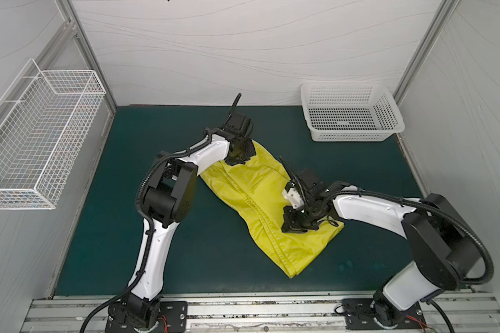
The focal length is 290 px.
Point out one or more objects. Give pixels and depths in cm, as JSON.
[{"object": "white plastic perforated basket", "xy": [368, 112], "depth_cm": 121.4}]
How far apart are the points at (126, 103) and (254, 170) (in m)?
0.646
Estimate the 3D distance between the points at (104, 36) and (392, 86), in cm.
110.1
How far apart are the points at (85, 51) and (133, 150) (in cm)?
38.4
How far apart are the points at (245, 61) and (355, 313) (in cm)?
86.2
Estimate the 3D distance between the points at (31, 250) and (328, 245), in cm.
81.1
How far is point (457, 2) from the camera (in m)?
0.895
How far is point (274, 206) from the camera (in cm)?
92.8
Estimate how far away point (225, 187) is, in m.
0.969
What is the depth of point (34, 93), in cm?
75.0
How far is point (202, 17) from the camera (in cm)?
93.0
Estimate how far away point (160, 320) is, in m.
0.740
